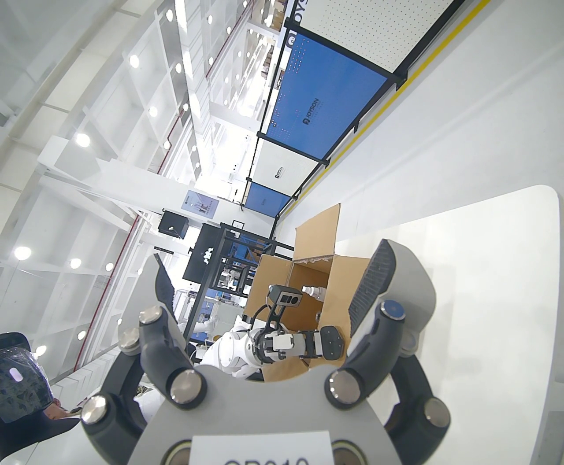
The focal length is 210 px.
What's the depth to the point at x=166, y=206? Close to 394.5cm.
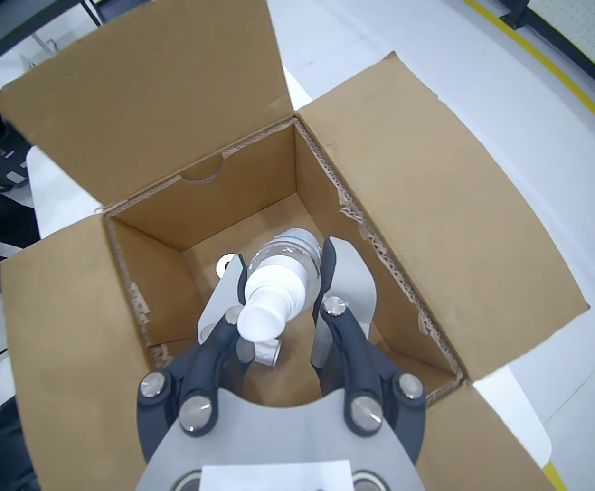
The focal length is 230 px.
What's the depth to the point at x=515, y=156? Close to 110.8cm.
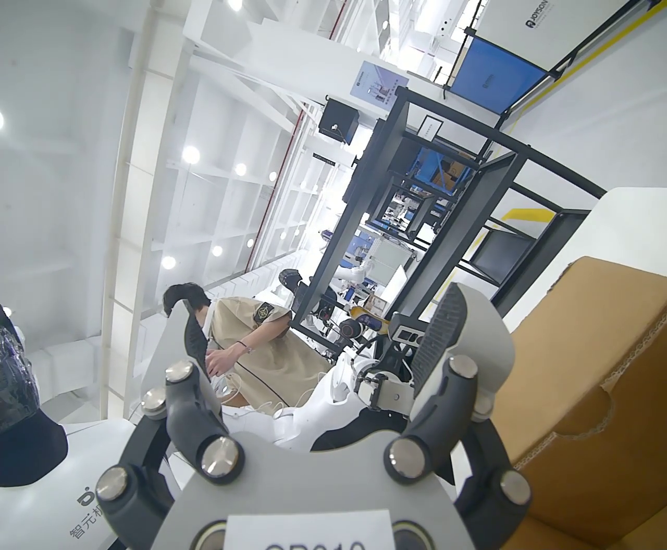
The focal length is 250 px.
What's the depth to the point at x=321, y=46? Close to 306.6cm.
